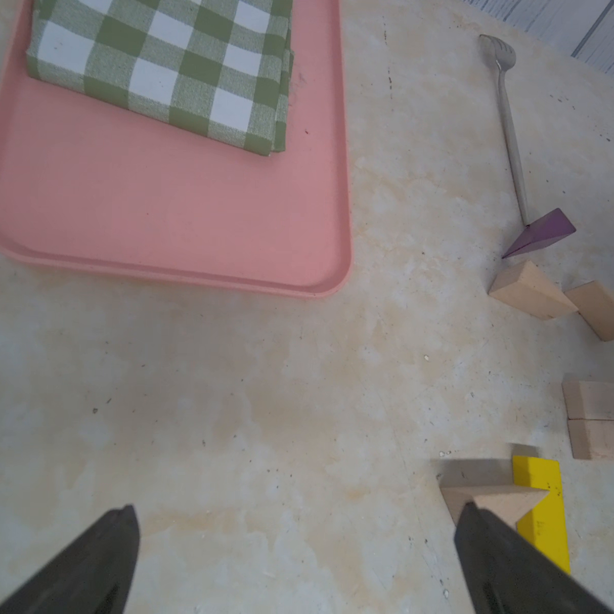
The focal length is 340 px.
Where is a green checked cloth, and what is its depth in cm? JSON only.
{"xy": [192, 62], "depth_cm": 22.7}
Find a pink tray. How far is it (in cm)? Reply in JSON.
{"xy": [103, 190], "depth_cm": 20.7}
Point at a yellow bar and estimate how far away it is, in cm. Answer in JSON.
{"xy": [536, 472], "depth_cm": 24.2}
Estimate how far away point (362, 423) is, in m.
0.225
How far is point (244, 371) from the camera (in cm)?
21.0
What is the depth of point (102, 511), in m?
0.172
